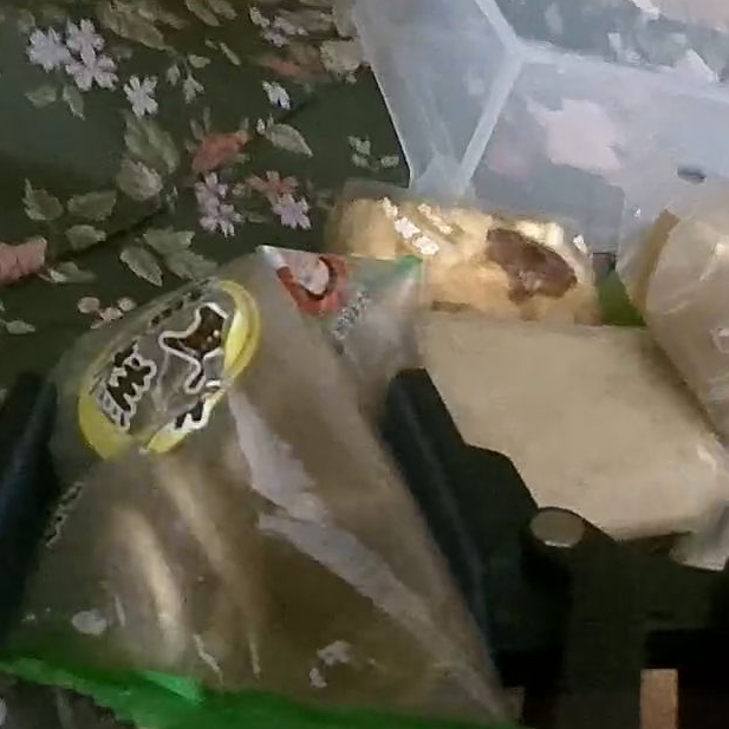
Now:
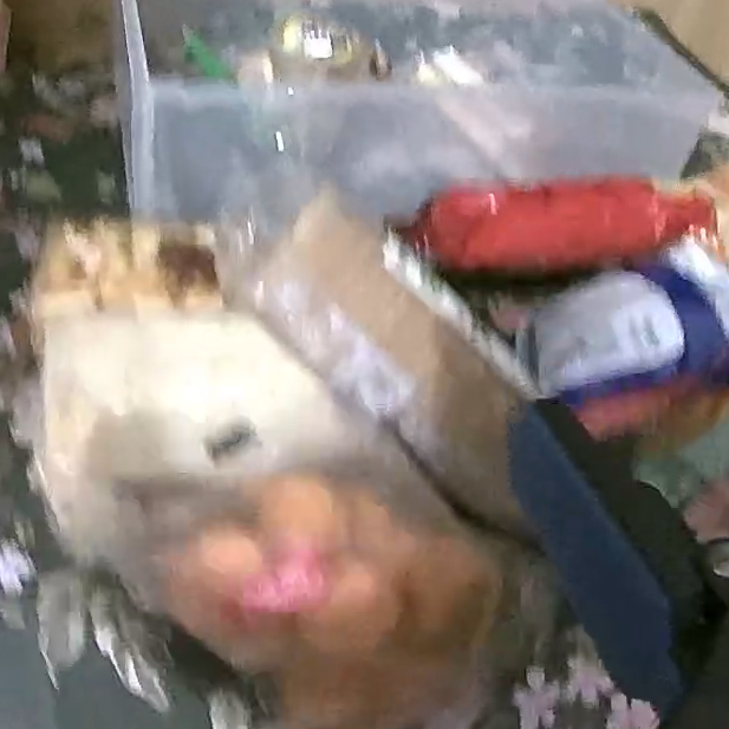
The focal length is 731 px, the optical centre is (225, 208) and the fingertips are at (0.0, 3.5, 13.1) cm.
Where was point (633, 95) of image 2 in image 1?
out of view
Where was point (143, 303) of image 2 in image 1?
[485, 302]
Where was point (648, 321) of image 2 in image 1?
out of view
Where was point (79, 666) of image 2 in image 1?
out of view
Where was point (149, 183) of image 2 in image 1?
[475, 155]
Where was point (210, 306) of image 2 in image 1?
[563, 314]
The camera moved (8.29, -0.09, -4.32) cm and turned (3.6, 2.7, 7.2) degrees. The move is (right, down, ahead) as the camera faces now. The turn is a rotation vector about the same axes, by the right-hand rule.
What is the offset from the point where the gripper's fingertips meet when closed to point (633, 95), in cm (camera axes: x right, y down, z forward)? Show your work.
Match in image 1: out of view, so can't triangulate
Depth: about 25.3 cm
Right of the camera: about 16.1 cm
Down from the camera: about -4.5 cm
From the fingertips = (right, down, depth) - fingertips = (16.1, -4.5, 25.3) - (0.0, 3.5, 13.1) = (16.1, -8.0, 12.2) cm
Would closing now pinch that exact spot? no
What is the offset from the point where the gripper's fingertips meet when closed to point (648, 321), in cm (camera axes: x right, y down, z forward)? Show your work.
Match in image 1: out of view, so can't triangulate
Depth: about 14.5 cm
Right of the camera: about 9.6 cm
Down from the camera: about 2.6 cm
From the fingertips = (right, down, depth) - fingertips = (9.6, 2.6, 14.5) - (0.0, 3.5, 13.1) = (9.6, -0.9, 1.4) cm
Would closing now pinch that exact spot? no
